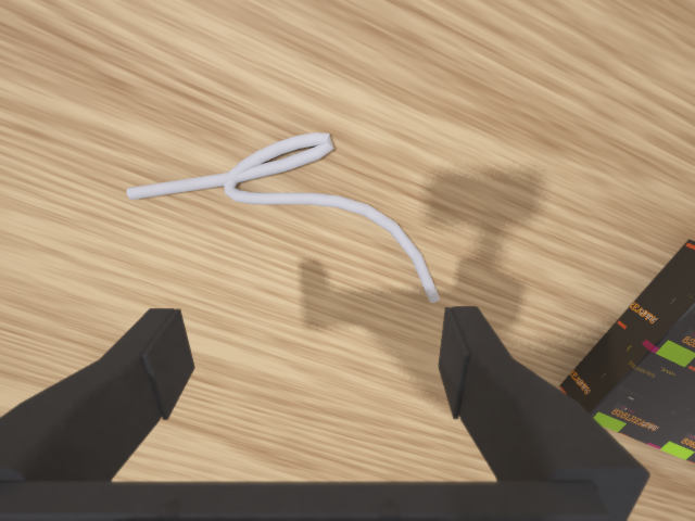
Estimate the camera's range to the point at (463, 292). In centimetres, please. Number only.
23.3

how far ahead along the gripper direction is the point at (217, 239)
In centimetres, please. Number only.
10.6

how far is the point at (317, 17) away from the gripper tips
In centimetres, please. Number only.
14.7

Can you confirm the point at (463, 292) lies to the right of the end effector? Answer yes or no.
Yes.

gripper has to go right for the point at (217, 239)? Answer yes or no.
No.

